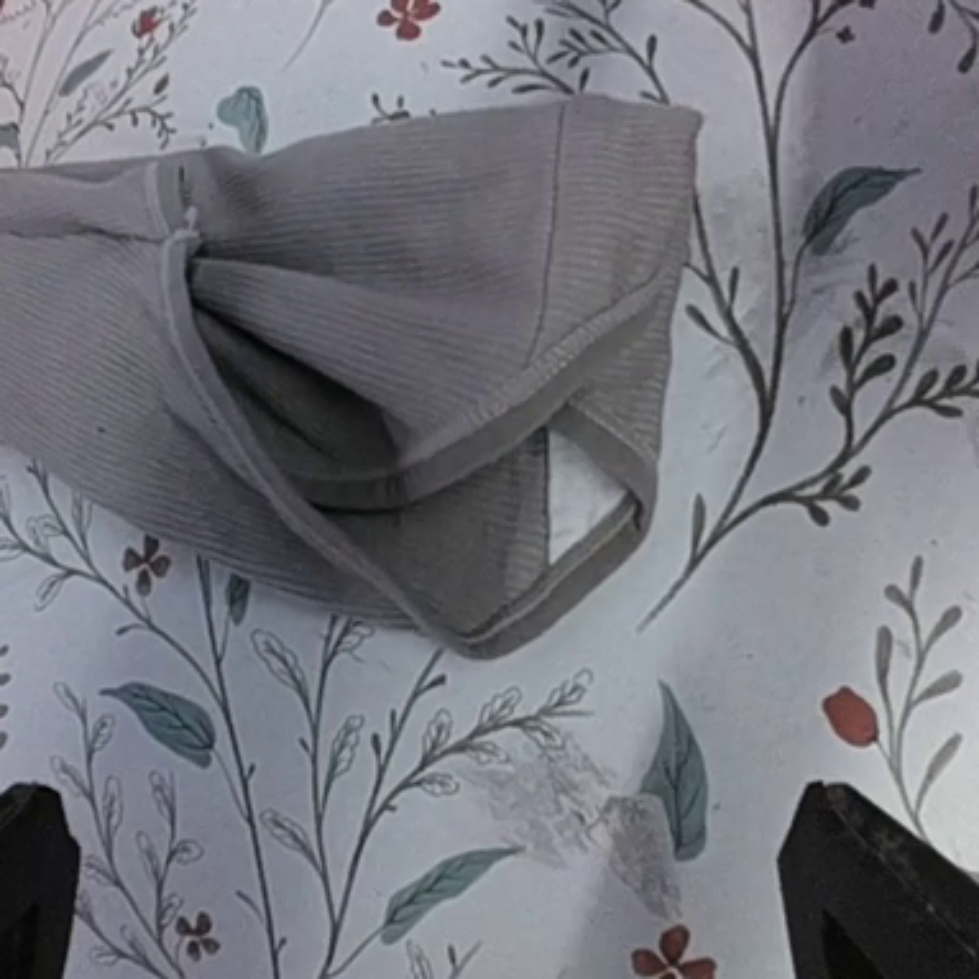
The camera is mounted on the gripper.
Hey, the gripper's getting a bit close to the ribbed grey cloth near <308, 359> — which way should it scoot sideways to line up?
left
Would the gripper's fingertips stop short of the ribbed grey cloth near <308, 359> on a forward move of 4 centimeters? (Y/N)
Y
